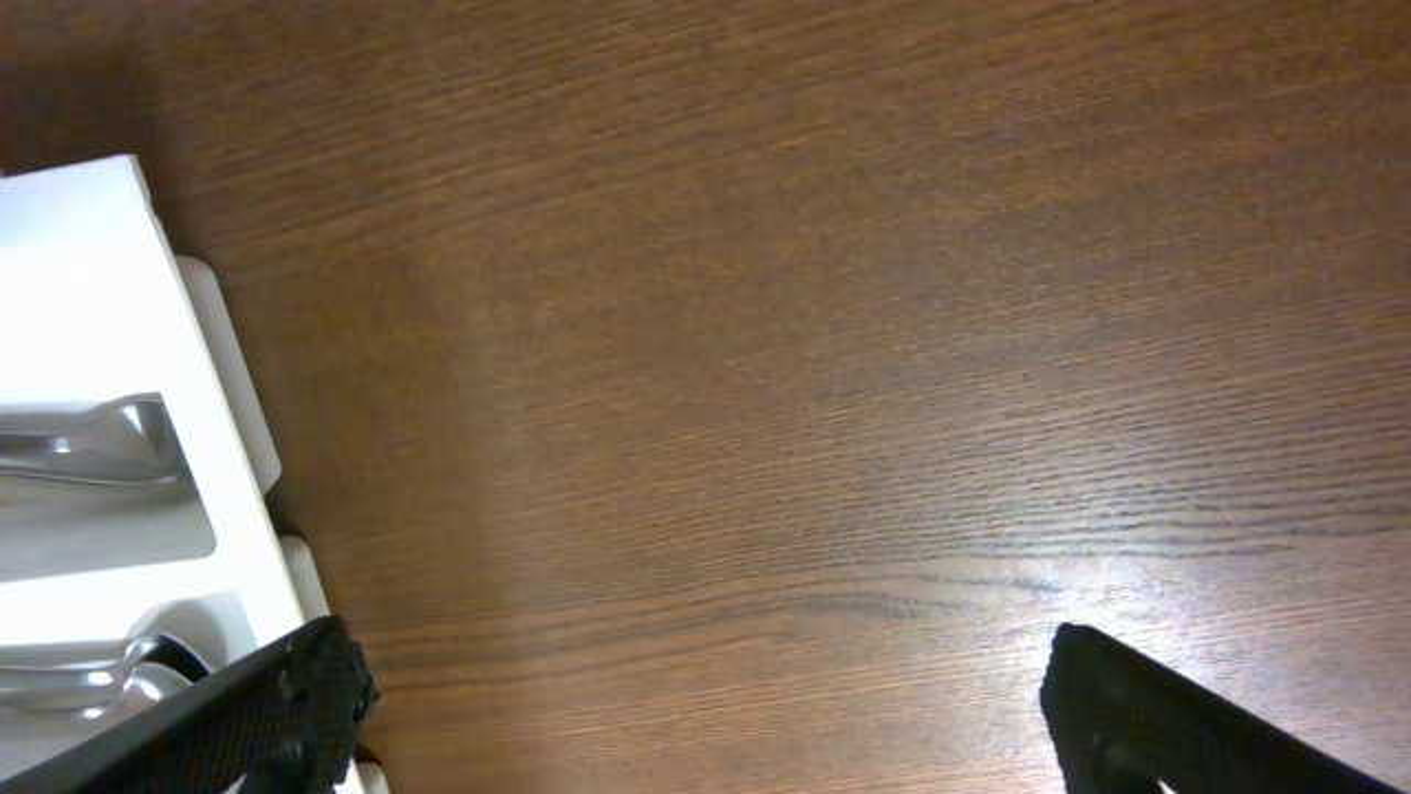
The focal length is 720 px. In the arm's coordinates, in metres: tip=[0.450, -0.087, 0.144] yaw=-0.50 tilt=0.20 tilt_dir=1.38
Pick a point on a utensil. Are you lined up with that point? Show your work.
Utensil: pixel (111, 444)
Spot straight below the gripper: (728, 391)
Gap right in the image ≈ -0.227 m
Gap up in the image ≈ -0.025 m
Image right, in the arm's axes = (cos(yaw), sin(yaw)) = (cos(-0.50), sin(-0.50)) = (0.878, -0.479)
Image up, in the arm's axes = (-sin(yaw), cos(yaw)) = (0.479, 0.878)
Move = gap right × image right + gap up × image up = -0.227 × (0.878, -0.479) + (-0.025) × (0.479, 0.878) = (-0.211, 0.087) m
New position = tip + move = (0.450, -0.087) + (-0.211, 0.087) = (0.239, 0.000) m
Distance to move = √((-0.211)² + 0.087²) = 0.228 m
Lined up (within 0.02 m)? 0.228 ≥ 0.02, so no
